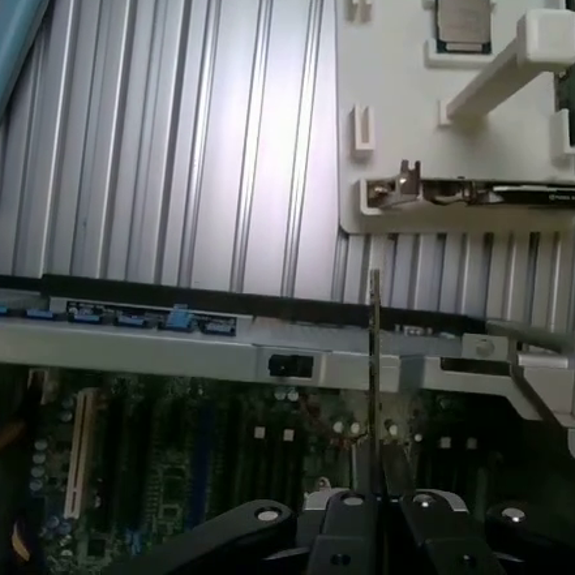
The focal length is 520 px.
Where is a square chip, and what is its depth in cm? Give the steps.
Position in the image: (460, 17)
Edge pixels: (434, 21), (490, 21)
Span in the image = 490 - 434 = 56 px
Actual span: about 4.5 cm
Depth = focal length * actual span / span in the image = 520 * 4.5 / 56 = 41.8 cm
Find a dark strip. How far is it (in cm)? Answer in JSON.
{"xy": [548, 193], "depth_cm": 34.3}
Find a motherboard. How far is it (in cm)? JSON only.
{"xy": [185, 485], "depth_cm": 37.1}
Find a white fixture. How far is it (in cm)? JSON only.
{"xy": [393, 106], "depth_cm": 40.2}
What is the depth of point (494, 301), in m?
0.42
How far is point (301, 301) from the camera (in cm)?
38.6
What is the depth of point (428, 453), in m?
0.39
